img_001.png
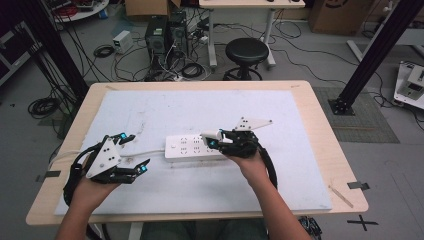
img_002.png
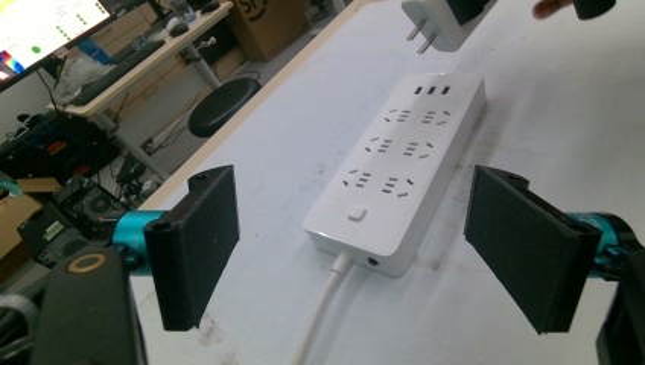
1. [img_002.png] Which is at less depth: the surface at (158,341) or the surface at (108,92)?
That would be the surface at (158,341).
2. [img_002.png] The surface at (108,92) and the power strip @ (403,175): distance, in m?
1.326 m
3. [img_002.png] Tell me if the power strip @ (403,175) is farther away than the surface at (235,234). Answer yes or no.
Yes
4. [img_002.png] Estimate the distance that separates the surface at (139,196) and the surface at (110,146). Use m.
Estimated: 0.833 m.
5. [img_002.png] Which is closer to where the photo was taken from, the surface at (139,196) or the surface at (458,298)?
The surface at (458,298) is nearer.
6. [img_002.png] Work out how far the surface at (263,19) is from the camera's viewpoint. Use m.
Depth: 2.482 m.
